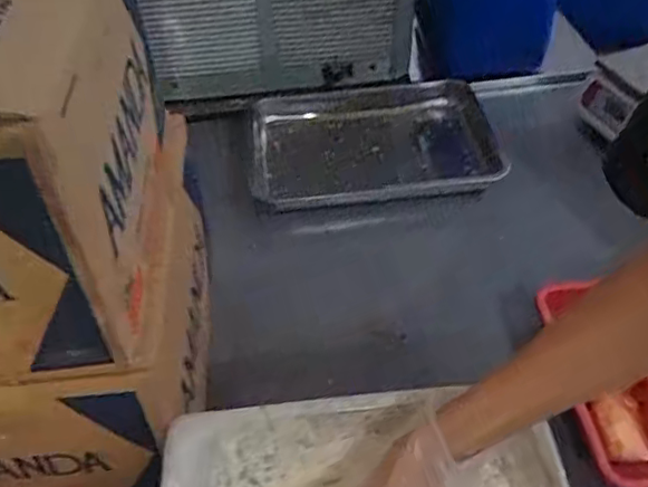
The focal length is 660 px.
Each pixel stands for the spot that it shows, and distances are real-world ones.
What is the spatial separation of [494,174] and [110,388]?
0.675m

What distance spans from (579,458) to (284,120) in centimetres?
72.4

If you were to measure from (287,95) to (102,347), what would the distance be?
2.433 feet

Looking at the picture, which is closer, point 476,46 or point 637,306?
point 637,306

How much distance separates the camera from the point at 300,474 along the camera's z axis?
2.107 feet

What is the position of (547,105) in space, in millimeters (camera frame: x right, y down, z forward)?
(367, -227, 1080)

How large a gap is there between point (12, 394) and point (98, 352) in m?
0.096

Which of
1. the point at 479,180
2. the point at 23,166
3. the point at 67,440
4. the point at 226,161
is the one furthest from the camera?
the point at 226,161

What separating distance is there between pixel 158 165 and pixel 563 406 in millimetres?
467

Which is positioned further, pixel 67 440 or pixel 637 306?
pixel 67 440

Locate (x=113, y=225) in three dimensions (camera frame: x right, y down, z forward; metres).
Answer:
(-0.159, -0.014, 0.495)

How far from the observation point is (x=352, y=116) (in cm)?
114.6

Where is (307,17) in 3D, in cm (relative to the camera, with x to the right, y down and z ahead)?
(-2.8, -38.1, 110.6)

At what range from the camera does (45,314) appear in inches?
18.20

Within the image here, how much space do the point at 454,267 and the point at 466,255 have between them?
0.026 m

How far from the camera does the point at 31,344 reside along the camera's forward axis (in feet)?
1.592

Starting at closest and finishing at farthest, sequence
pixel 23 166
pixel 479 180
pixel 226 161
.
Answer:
pixel 23 166 → pixel 479 180 → pixel 226 161

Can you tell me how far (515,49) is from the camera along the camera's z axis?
1356mm

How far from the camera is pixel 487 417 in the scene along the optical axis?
0.494 meters

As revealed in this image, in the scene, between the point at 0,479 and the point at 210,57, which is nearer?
the point at 0,479

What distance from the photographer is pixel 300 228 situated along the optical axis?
0.939m

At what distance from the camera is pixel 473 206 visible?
1.005 meters

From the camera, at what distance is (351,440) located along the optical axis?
613 mm
